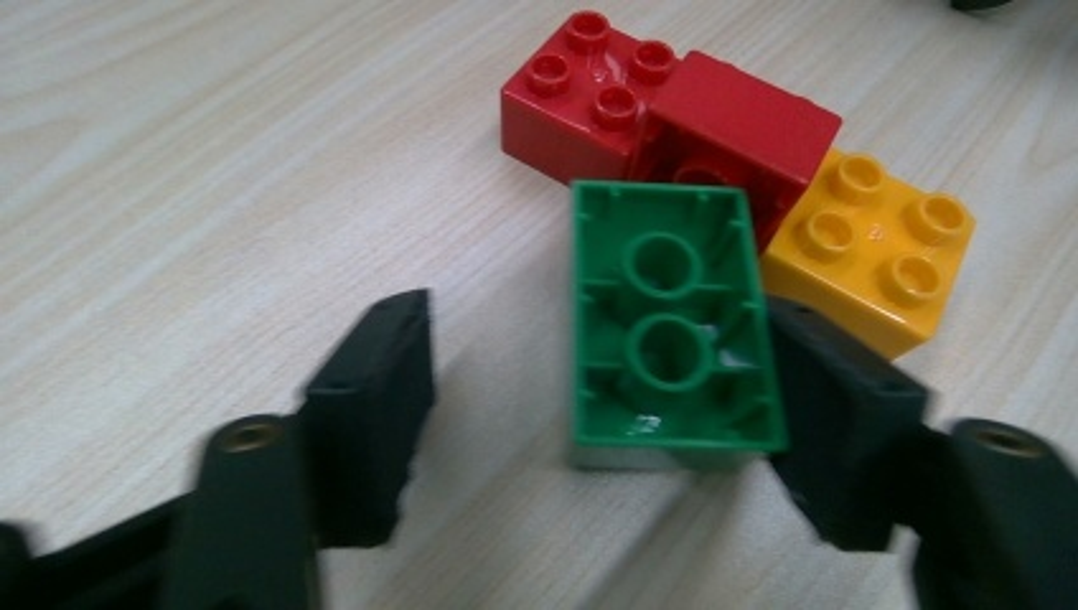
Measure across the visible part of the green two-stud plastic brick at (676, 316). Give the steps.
Real size ≈ 2.7 cm
Endpoints: (577, 318), (765, 316)
Apparent size = sqrt((765 - 577)^2 + (318 - 316)^2) = 188 px
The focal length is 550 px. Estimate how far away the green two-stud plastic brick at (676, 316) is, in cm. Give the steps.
Depth = focal length * real size / apparent size = 550 * 2.7 / 188 = 7.9 cm
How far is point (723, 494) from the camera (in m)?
0.102
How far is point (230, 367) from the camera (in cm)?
10.9
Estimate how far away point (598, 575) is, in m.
0.095
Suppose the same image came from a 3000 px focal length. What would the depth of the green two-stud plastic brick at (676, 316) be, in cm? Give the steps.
Depth = focal length * real size / apparent size = 3000 * 2.7 / 188 = 43.1 cm
